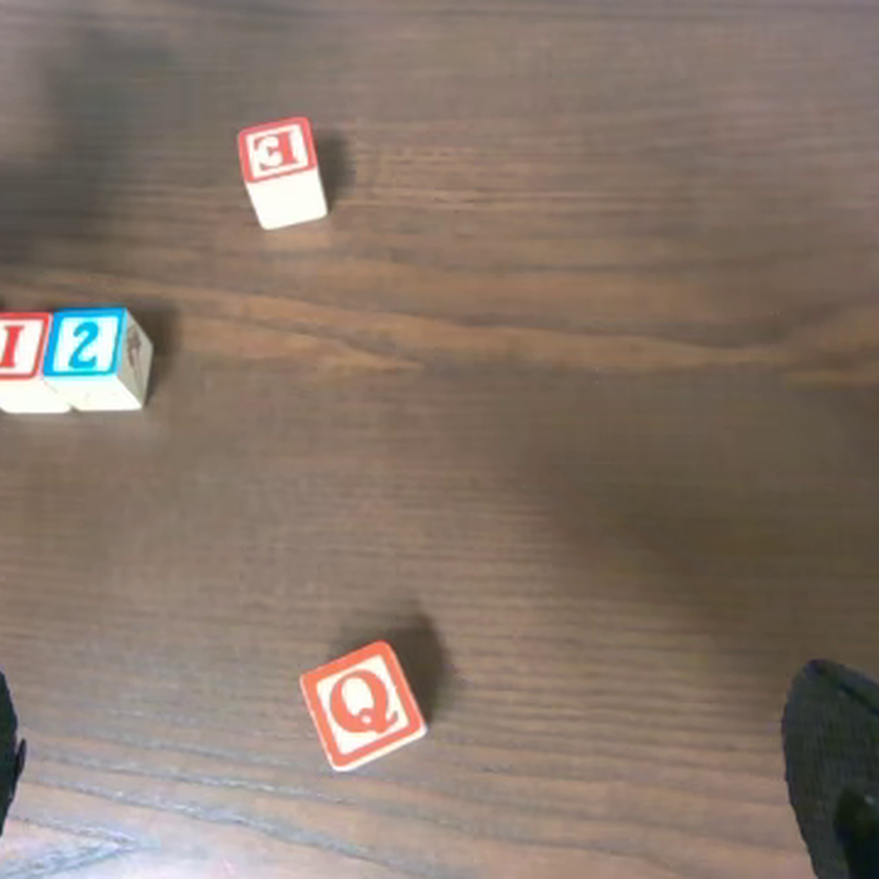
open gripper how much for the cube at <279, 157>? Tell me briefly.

The cube at <279, 157> is roughly 3.1 centimeters across.

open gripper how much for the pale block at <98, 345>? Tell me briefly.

The pale block at <98, 345> is roughly 3.9 centimeters across.

